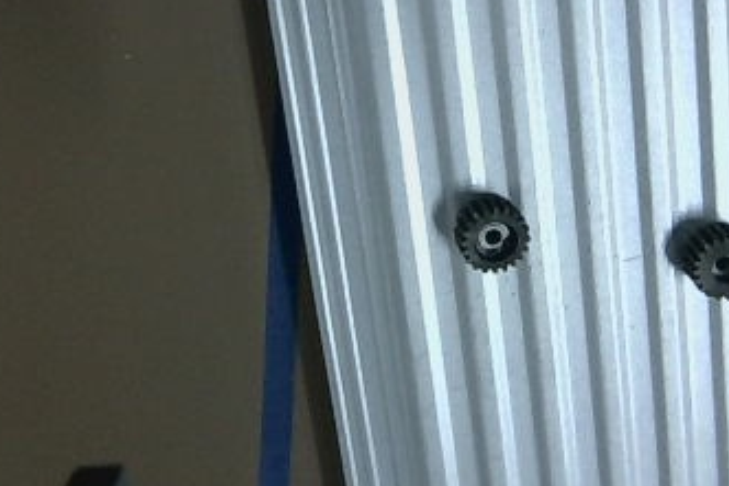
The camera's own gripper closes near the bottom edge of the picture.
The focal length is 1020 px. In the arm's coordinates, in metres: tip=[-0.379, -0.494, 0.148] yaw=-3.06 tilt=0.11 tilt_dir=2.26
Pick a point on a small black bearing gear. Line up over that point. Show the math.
Small black bearing gear: at (492, 232)
Spot straight below the gripper: (366, 209)
Error right in the image ~ 0.038 m
Error up in the image ~ -0.008 m
Image right, in the arm's axes = (cos(yaw), sin(yaw)) = (cos(-3.06), sin(-3.06)) = (-0.997, -0.082)
Image up, in the arm's axes = (-sin(yaw), cos(yaw)) = (0.082, -0.997)
Move = error right * image right + error up * image up = 0.038 * (-0.997, -0.082) + (-0.008) * (0.082, -0.997) = (-0.039, 0.005) m
New position = tip + move = (-0.379, -0.494) + (-0.039, 0.005) = (-0.418, -0.489) m
Length of the move = sqrt((-0.039)**2 + 0.005**2) = 0.039 m
Lined up already (within 0.02 m)? 0.039 >= 0.02, so no
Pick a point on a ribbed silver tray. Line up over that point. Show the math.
Ribbed silver tray: at (640, 27)
Spot straight below the gripper: (366, 209)
Error right in the image ~ 0.082 m
Error up in the image ~ 0.053 m
Image right, in the arm's axes = (cos(yaw), sin(yaw)) = (cos(-3.06), sin(-3.06)) = (-0.997, -0.082)
Image up, in the arm's axes = (-sin(yaw), cos(yaw)) = (0.082, -0.997)
Move = error right * image right + error up * image up = 0.082 * (-0.997, -0.082) + 0.053 * (0.082, -0.997) = (-0.077, -0.060) m
New position = tip + move = (-0.379, -0.494) + (-0.077, -0.060) = (-0.456, -0.554) m
Length of the move = sqrt((-0.077)**2 + (-0.060)**2) = 0.098 m
Lined up already (within 0.02 m)? 0.098 >= 0.02, so no
